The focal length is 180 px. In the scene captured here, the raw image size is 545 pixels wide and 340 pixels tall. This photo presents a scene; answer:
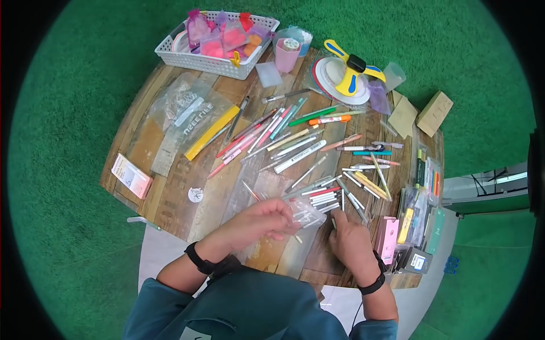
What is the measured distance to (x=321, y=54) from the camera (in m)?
0.48

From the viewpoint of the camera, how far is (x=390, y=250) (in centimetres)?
36.7

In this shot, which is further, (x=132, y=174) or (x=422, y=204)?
(x=422, y=204)

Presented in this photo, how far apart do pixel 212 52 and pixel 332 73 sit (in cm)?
35.6

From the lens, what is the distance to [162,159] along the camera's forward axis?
14.94 inches

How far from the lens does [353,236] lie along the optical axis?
305mm

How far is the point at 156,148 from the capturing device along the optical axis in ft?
1.25

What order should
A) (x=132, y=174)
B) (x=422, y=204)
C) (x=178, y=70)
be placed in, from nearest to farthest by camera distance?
1. (x=132, y=174)
2. (x=422, y=204)
3. (x=178, y=70)

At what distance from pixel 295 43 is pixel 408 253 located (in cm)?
64.0

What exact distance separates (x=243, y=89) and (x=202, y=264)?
43.4cm

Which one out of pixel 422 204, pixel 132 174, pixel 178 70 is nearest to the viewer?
pixel 132 174

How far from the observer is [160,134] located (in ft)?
1.27

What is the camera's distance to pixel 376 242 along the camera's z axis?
391mm

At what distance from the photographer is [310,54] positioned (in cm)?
47.7

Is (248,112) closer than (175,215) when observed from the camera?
No

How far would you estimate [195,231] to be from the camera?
0.37 metres

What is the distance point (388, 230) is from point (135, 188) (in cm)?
66.8

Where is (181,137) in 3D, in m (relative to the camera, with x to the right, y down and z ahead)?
(-0.238, -0.090, 0.395)

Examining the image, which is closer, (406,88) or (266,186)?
(266,186)

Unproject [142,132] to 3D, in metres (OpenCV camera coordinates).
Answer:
(-0.375, -0.115, 0.382)

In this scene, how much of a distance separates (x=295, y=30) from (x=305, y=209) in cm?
49.5

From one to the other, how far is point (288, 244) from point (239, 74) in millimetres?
449

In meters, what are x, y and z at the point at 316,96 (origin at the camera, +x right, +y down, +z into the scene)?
(0.116, -0.214, 0.448)
